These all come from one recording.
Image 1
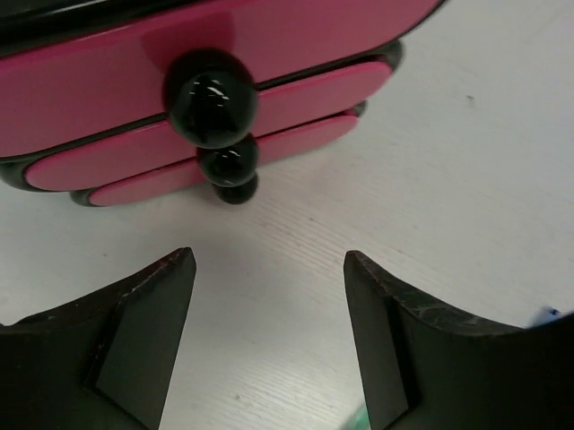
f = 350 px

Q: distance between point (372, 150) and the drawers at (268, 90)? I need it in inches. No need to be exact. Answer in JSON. {"answer_in": 6}
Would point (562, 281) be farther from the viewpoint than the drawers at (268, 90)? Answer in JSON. {"answer": true}
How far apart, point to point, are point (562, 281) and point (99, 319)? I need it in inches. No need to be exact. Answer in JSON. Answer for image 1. {"answer_in": 13}
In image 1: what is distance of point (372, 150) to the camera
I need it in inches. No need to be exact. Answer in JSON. {"answer_in": 11}
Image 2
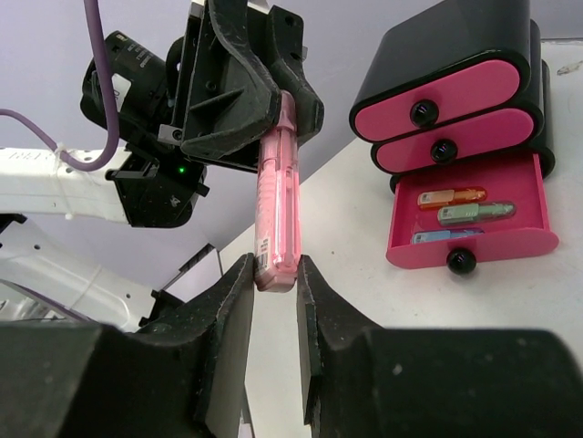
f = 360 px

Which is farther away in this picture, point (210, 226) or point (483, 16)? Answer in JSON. {"answer": "point (210, 226)"}
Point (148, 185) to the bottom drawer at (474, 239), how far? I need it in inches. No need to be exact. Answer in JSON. {"answer_in": 13}
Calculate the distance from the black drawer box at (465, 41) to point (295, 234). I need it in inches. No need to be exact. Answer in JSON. {"answer_in": 14}
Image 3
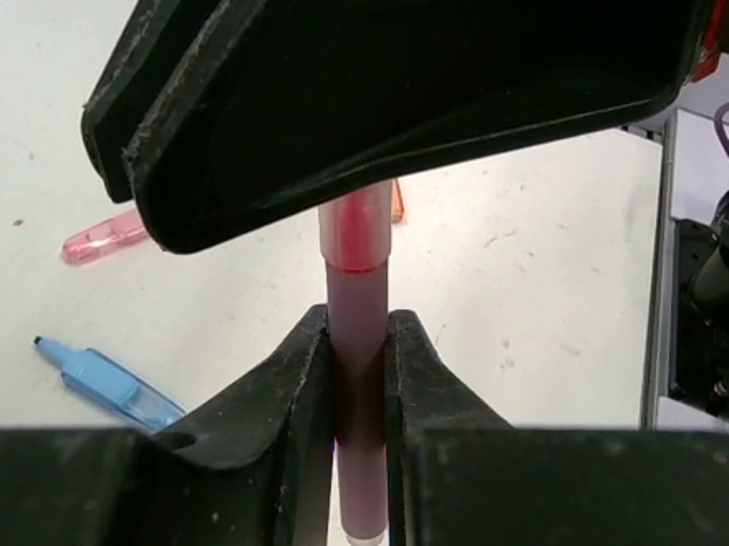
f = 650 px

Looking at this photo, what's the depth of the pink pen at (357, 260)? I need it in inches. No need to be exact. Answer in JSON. {"answer_in": 4}
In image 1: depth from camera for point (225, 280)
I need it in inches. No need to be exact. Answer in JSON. {"answer_in": 10}
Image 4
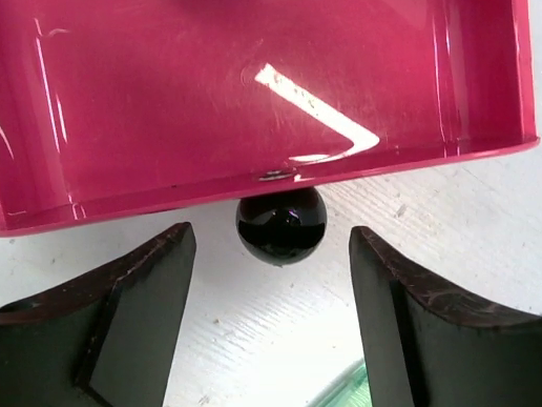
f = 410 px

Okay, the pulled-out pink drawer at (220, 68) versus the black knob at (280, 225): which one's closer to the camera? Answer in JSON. {"answer": "black knob"}
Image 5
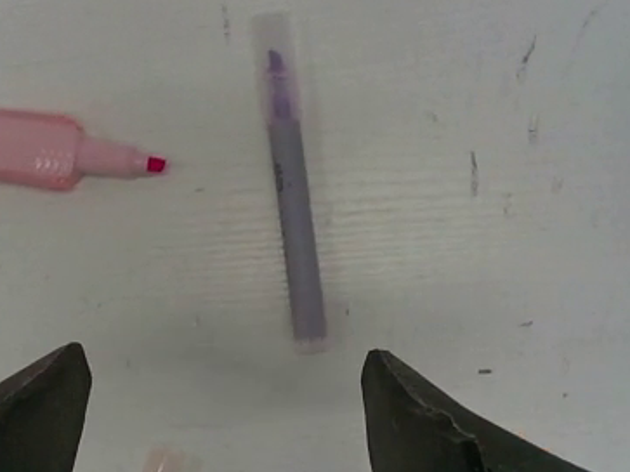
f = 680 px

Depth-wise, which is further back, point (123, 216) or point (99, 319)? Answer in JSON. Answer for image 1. {"answer": "point (123, 216)"}
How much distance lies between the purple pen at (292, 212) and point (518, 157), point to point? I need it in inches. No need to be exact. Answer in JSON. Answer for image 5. {"answer_in": 3}
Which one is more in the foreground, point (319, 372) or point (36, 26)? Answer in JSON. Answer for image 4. {"answer": "point (36, 26)"}
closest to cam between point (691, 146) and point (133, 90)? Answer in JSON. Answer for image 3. {"answer": "point (133, 90)"}
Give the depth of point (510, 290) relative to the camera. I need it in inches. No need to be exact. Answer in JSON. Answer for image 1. {"answer_in": 11}
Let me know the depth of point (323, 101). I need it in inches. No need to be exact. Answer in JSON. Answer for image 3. {"answer_in": 3}
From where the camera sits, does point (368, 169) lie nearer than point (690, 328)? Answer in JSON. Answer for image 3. {"answer": true}
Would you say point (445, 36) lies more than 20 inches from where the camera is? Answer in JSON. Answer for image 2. {"answer": false}
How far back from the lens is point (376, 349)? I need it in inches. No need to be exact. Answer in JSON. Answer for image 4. {"answer_in": 4}
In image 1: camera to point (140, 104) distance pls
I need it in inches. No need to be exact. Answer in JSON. {"answer_in": 5}
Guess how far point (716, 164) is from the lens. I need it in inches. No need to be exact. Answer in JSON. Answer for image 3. {"answer_in": 26}
